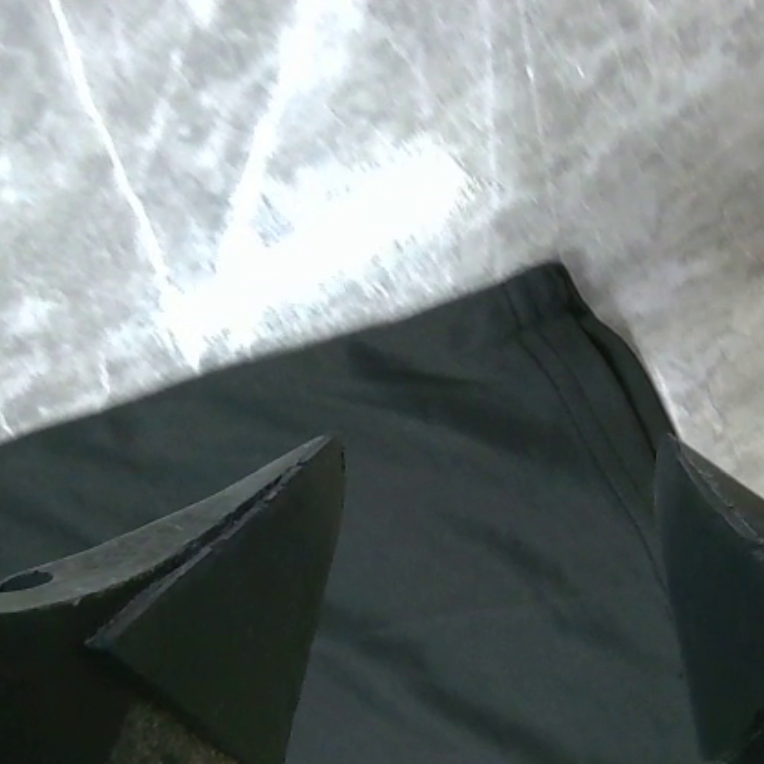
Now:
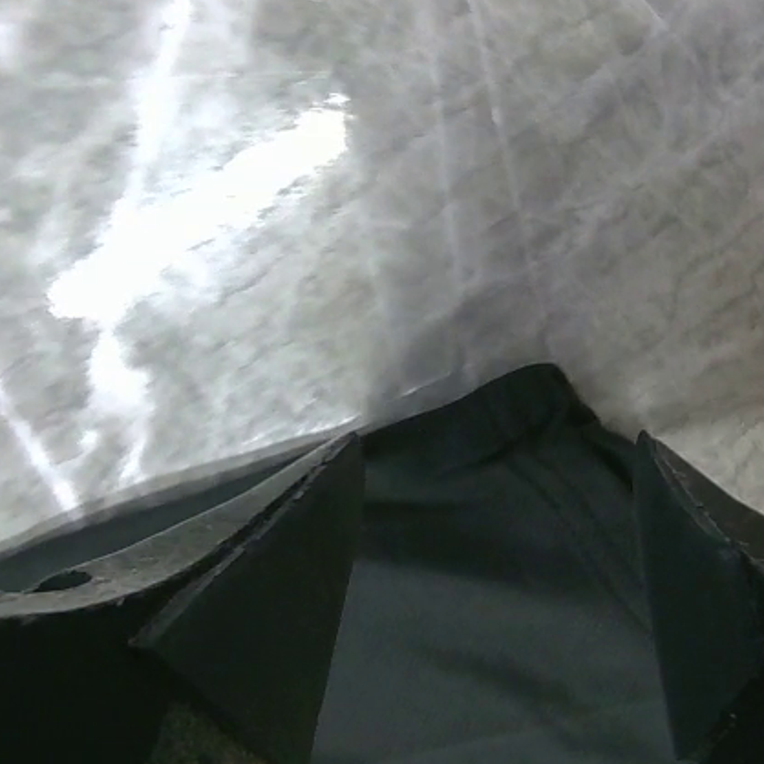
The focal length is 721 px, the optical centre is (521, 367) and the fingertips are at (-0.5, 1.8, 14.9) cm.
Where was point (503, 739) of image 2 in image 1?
[505, 612]
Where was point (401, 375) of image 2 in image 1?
[446, 269]
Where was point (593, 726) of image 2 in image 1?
[581, 608]
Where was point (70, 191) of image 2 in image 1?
[230, 114]
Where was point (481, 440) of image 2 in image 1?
[500, 323]
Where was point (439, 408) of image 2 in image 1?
[471, 295]
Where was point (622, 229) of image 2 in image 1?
[618, 162]
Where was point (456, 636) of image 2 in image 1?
[470, 504]
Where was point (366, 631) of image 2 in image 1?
[398, 491]
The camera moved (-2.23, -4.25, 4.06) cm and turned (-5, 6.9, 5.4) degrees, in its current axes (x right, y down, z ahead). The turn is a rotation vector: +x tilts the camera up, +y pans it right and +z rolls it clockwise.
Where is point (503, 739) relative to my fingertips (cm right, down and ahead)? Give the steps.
Match in image 1: (505, 612)
Lens distortion: small
With the camera's turn undone = (505, 612) rotated by (5, -6.9, -5.4) degrees = (439, 550)
Parallax in y = 550 − 739 = -189 px
Pixels from centre = 550 − 367 = 183 px
Depth = (focal length × move down − pixels from centre × move ahead) / parallax = (721 × (-4.25) − 183 × 4.06) / (-189) = (-3064.25 − 742.98) / (-189) = -3807.23 / (-189) = 20.1 cm
Right of the camera = (x − centre x) × depth / focal length = (503 − 521) × 20.1 / 721 = -0.5 cm
Down from the camera = (y − centre y) × depth / focal length = (739 − 367) × 20.1 / 721 = 10.4 cm
From the fingertips = (right, down, depth) − fingertips = (-0.5, 10.4, 20.1) − (-0.5, 1.8, 14.9) = (0.0, 8.6, 5.2) cm
Between the fingers? no
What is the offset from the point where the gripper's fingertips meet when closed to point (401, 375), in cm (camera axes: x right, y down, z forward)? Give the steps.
Match in image 1: (446, 269)
Lens distortion: small
With the camera's turn undone = (446, 269) rotated by (5, -6.9, -5.4) degrees = (343, 213)
Parallax in y = 213 − 375 = -162 px
Pixels from centre = 213 − 367 = -154 px
Depth = (focal length × move down − pixels from centre × move ahead) / parallax = (721 × (-4.25) − (-154) × 4.06) / (-162) = (-3064.25 − (-625.24)) / (-162) = -2439.01 / (-162) = 15.1 cm
Right of the camera = (x − centre x) × depth / focal length = (401 − 521) × 15.1 / 721 = -2.5 cm
Down from the camera = (y − centre y) × depth / focal length = (375 − 367) × 15.1 / 721 = 0.2 cm
From the fingertips = (right, down, depth) − fingertips = (-2.5, 0.2, 15.1) − (-0.5, 1.8, 14.9) = (-2.0, -1.6, 0.2) cm
Between the fingers? maybe
